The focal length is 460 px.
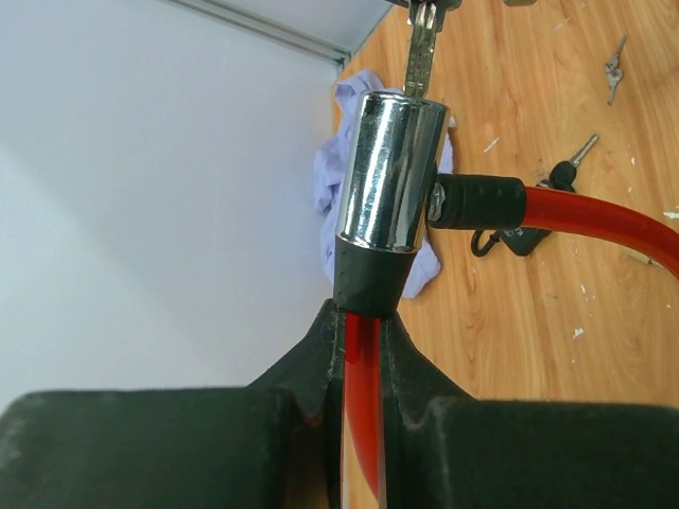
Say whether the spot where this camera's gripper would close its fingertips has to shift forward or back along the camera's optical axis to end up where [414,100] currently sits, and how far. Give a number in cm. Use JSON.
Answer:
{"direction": "back", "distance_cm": 3.9}

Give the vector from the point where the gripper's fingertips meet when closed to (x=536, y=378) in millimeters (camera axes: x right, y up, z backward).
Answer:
(197, -109, -314)

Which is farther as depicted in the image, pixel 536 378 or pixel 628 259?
pixel 536 378

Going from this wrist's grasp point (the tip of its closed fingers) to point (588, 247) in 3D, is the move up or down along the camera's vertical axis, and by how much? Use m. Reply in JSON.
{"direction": "up", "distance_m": 0.027}

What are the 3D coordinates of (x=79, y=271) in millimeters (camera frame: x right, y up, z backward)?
(-375, -26, -682)

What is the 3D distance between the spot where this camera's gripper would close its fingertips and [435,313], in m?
0.487

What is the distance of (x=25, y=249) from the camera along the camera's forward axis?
25.96 inches

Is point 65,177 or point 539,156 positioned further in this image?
point 65,177

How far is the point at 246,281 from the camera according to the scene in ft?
2.618

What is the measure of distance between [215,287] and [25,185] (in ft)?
1.001

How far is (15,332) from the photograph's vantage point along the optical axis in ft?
2.056

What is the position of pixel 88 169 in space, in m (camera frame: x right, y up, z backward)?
(-0.387, 0.132, -0.729)

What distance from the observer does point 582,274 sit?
16.87 inches

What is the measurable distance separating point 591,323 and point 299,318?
515 millimetres

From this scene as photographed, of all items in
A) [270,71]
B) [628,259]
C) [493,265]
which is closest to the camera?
[628,259]

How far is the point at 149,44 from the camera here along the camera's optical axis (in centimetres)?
83.9

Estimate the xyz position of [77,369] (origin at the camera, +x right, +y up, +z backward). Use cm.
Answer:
(-35.8, -15.9, -64.6)

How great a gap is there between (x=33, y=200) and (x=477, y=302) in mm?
637

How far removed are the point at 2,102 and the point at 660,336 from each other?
88.1 cm

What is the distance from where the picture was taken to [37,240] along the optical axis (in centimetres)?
66.9

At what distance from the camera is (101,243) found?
70.7 centimetres

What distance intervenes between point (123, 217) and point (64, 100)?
0.682 feet

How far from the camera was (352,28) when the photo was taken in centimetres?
97.6

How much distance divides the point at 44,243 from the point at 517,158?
25.59 inches

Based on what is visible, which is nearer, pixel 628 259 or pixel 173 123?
pixel 628 259

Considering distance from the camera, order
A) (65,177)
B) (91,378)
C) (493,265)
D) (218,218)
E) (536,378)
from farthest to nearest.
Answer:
(218,218)
(65,177)
(91,378)
(493,265)
(536,378)

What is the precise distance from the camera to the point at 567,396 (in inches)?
16.88
